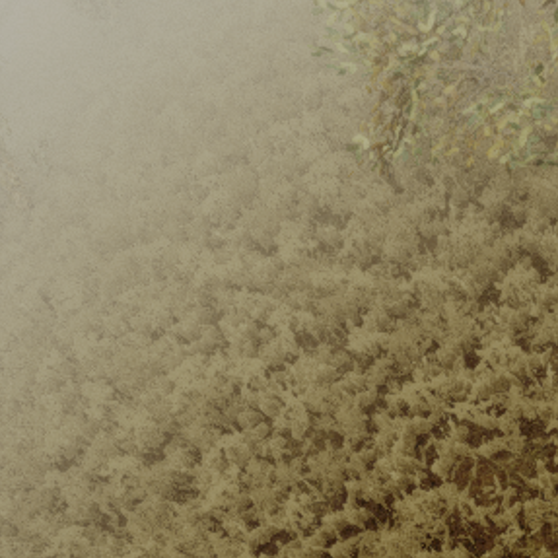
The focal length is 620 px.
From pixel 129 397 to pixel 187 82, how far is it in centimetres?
877

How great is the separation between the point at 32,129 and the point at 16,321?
29.2 feet

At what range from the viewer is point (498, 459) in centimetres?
604

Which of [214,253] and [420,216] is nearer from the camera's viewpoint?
[420,216]

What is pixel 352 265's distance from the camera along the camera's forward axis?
29.3 ft

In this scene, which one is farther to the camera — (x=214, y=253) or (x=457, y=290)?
(x=214, y=253)

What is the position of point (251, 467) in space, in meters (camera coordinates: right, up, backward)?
(-0.30, -2.23, -7.08)

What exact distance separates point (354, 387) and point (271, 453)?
135 centimetres

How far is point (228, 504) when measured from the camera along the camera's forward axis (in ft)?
23.4

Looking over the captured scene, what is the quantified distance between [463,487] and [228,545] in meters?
2.70

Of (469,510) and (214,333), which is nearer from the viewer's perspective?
(469,510)

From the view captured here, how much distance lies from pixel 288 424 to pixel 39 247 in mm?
8790

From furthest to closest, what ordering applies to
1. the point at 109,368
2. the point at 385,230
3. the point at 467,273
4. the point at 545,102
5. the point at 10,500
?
the point at 109,368, the point at 10,500, the point at 385,230, the point at 467,273, the point at 545,102

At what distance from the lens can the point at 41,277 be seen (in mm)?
13210

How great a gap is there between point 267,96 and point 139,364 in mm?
6097

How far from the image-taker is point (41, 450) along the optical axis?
9.45m

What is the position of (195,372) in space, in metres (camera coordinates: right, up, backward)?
(-1.15, -1.36, -8.82)

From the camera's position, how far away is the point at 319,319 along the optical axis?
851 centimetres

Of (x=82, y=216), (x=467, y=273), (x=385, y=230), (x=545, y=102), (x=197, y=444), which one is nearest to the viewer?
(x=545, y=102)

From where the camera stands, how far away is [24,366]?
1192 cm

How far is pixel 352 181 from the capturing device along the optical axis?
32.0 feet

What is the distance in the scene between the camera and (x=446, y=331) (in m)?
7.10

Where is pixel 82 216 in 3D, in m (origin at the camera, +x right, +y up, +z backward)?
(-4.25, 1.24, -14.59)
